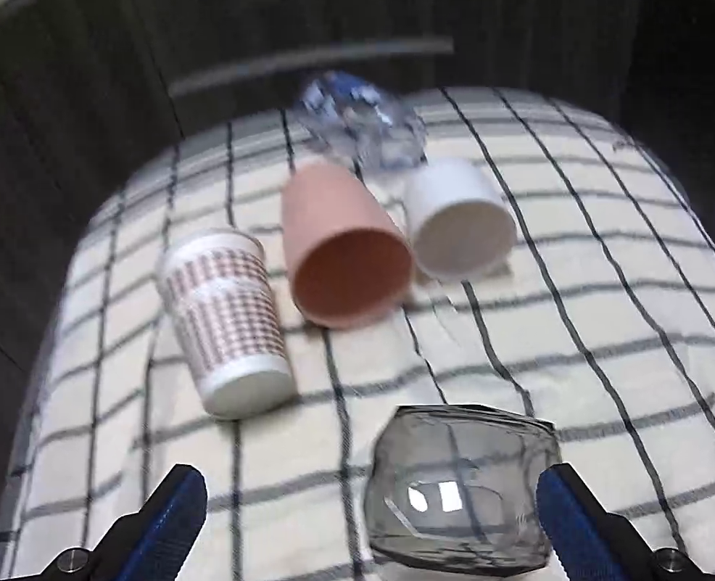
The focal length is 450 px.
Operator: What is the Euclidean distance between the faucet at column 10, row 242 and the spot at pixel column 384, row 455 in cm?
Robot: No faucet visible.
Operator: How far are the spot at pixel column 273, row 143 and the spot at pixel column 308, row 35 from each other in cm?
Robot: 46.9
Operator: What depth would a depth sensor at the camera report for the checked cloth at column 629, row 363 in cm?
Robot: 23.6
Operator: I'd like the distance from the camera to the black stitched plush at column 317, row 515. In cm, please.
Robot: Black stitched plush not found.
Operator: Camera distance of the white cup at column 460, row 217 in cm?
Robot: 25.5
Operator: Depth check: is the spot at pixel column 679, row 147 in front of the spot at pixel column 345, row 338 from the camera's point of view? Answer yes or no.
Robot: No.
